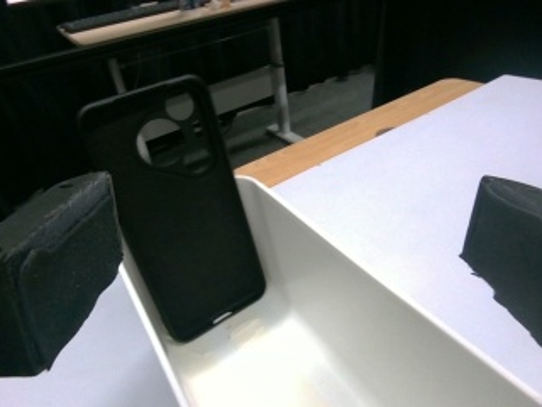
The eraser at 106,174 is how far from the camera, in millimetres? I don't see any eraser in this image.
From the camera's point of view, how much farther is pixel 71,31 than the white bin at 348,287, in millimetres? 996 mm
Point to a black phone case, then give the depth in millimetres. 183,211, 231 mm
